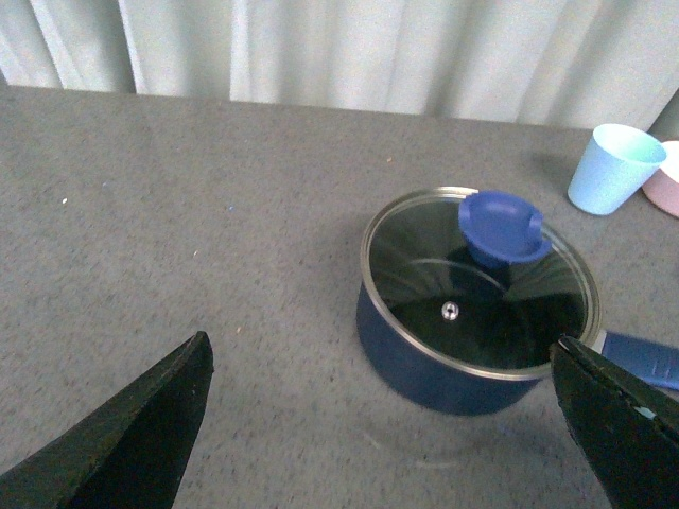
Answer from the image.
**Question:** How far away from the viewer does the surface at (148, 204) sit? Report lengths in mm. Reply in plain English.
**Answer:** The surface at (148, 204) sits about 444 millimetres away.

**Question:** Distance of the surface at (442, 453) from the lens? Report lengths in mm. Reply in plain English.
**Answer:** That's 297 millimetres.

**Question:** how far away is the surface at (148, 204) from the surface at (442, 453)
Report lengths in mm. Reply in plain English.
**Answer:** The distance is about 367 millimetres.

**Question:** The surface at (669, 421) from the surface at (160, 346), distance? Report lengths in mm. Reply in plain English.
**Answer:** The distance is about 329 millimetres.

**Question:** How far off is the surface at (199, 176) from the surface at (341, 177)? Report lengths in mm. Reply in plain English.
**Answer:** 162 millimetres

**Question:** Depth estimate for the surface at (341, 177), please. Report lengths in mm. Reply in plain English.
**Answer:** Looks like 502 millimetres.

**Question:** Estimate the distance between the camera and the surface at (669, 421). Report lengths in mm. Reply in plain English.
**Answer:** Around 70 millimetres.

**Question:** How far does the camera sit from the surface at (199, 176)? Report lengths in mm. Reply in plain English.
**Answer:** It's 482 millimetres away.

